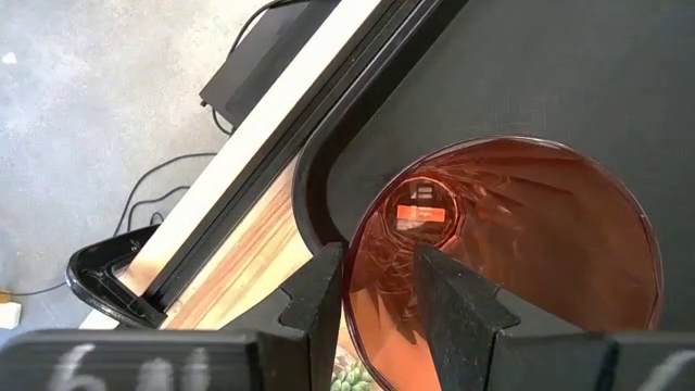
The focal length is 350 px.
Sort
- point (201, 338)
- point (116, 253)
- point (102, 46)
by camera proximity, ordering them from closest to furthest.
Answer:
1. point (201, 338)
2. point (116, 253)
3. point (102, 46)

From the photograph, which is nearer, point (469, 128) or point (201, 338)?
point (201, 338)

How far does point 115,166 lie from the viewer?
1.133 m

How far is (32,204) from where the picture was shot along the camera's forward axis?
1.157m

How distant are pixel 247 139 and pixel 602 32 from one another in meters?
0.256

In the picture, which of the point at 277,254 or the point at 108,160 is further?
the point at 108,160

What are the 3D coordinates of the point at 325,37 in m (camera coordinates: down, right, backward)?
(-0.106, -0.016, -0.230)

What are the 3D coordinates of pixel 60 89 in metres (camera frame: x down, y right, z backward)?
(-0.353, -0.936, -1.122)

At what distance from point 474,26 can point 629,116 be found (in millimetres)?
127

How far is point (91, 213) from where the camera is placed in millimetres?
1150

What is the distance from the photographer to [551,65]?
24.3 cm

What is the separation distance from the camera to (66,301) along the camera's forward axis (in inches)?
46.68

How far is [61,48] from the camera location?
1.113 m

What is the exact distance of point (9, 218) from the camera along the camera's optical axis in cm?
116.5

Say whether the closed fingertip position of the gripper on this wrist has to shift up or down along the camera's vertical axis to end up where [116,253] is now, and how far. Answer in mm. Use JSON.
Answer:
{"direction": "down", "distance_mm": 24}

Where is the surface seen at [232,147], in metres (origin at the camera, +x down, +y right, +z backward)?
(-0.036, -0.081, -0.244)

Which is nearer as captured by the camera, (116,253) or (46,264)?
(116,253)

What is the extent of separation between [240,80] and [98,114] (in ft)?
2.846

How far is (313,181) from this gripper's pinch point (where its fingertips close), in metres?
0.137

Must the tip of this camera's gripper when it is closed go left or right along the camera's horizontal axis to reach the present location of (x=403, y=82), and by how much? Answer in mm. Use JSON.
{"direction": "right", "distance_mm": 27}

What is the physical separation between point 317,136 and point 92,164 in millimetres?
1223

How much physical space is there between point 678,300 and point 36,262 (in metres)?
1.602

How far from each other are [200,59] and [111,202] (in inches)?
21.68

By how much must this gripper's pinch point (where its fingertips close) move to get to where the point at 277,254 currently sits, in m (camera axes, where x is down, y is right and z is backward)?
(0.023, -0.064, -0.153)

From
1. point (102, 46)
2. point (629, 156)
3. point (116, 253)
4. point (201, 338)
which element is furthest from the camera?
point (102, 46)

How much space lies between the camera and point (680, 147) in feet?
0.805

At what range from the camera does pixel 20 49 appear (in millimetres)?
1117
